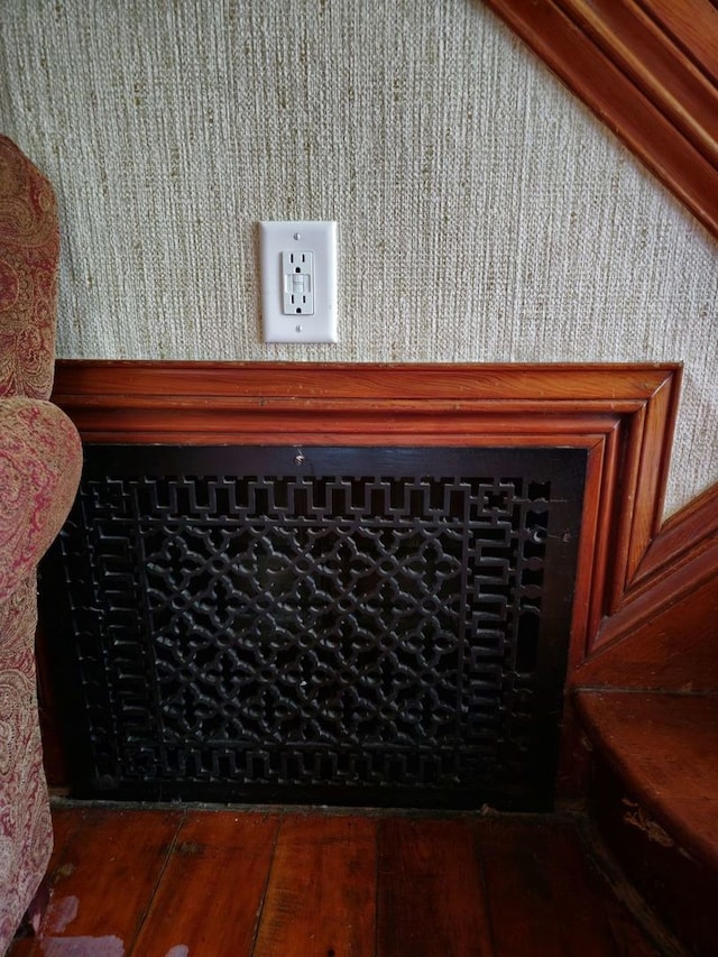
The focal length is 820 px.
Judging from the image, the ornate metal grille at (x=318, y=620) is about 0.55m long.
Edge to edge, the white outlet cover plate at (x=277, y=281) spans 0.07m.
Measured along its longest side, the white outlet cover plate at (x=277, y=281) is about 0.11m.
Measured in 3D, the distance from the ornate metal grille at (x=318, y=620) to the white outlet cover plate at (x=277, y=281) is 0.36m.
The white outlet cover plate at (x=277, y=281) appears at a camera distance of 0.78m.
